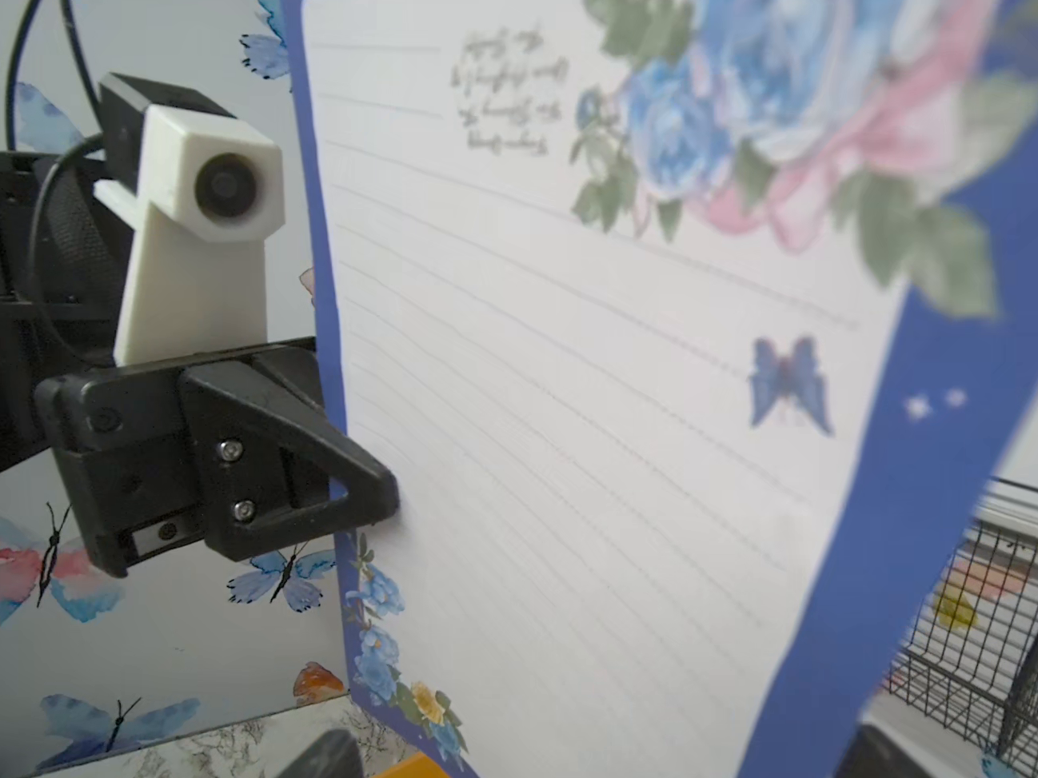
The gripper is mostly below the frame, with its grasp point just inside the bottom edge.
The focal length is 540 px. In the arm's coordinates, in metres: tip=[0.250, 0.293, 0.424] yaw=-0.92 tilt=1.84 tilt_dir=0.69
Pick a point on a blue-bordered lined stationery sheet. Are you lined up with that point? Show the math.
Blue-bordered lined stationery sheet: at (712, 229)
Spot straight below the gripper: (588, 761)
Offset right in the picture ≈ 0.004 m
Offset up in the picture ≈ -0.002 m
Picture right, in the arm's axes = (cos(yaw), sin(yaw)) = (cos(-0.92), sin(-0.92)) = (0.606, -0.796)
Picture up, in the arm's axes = (-sin(yaw), cos(yaw)) = (0.796, 0.606)
Move = offset right * picture right + offset up * picture up = 0.004 * (0.606, -0.796) + (-0.002) * (0.796, 0.606) = (0.001, -0.004) m
New position = tip + move = (0.250, 0.293) + (0.001, -0.004) = (0.251, 0.289) m
Length of the move = sqrt(0.001^2 + (-0.004)^2) = 0.004 m
Lined up (within 0.02 m)? 0.004 < 0.02, so yes
